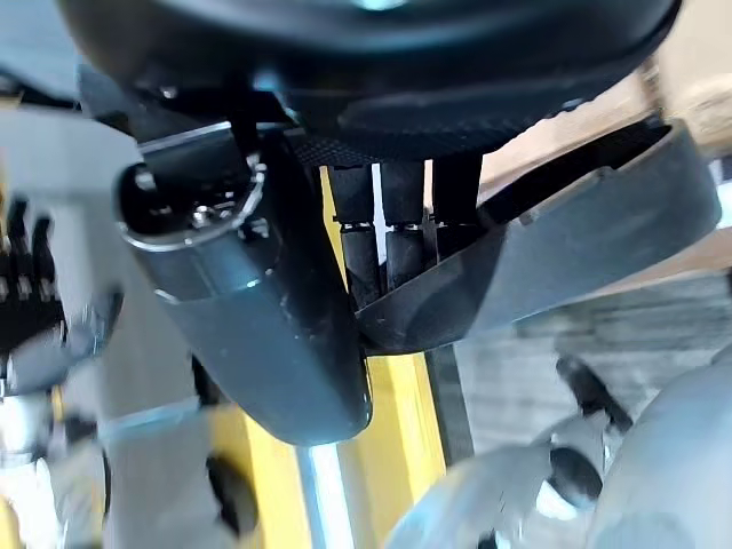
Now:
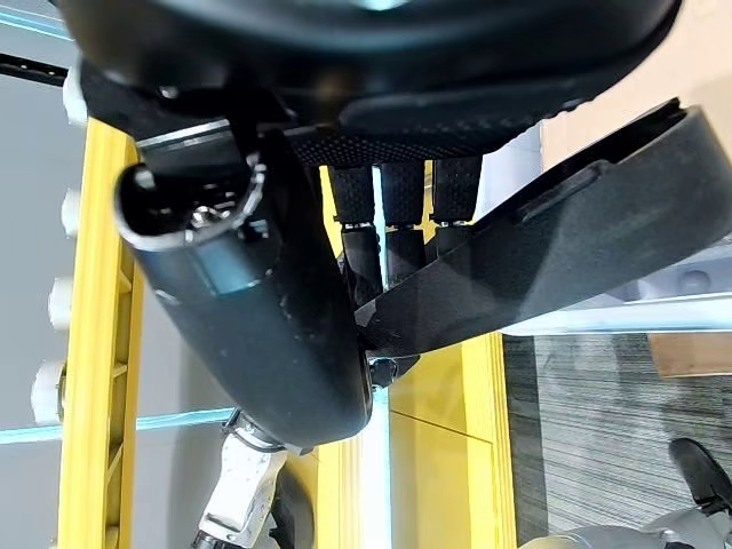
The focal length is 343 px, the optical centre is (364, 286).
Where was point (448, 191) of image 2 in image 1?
on the gripper
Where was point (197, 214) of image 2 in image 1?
on the gripper
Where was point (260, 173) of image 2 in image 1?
on the gripper
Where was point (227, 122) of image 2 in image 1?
on the gripper
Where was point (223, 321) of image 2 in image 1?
on the gripper
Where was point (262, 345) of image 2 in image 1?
on the gripper
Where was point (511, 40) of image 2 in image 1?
on the gripper
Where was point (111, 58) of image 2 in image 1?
on the gripper
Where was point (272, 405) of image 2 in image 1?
on the gripper
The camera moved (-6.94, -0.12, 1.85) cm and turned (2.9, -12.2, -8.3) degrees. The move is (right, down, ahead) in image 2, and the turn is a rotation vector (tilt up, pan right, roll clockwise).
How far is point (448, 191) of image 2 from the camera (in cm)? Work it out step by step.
Match in image 1: it moves with the camera, so can't triangulate
Depth ≈ 11.8 cm
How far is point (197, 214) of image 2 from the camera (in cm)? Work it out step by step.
Match in image 1: it moves with the camera, so can't triangulate
Depth ≈ 5.5 cm
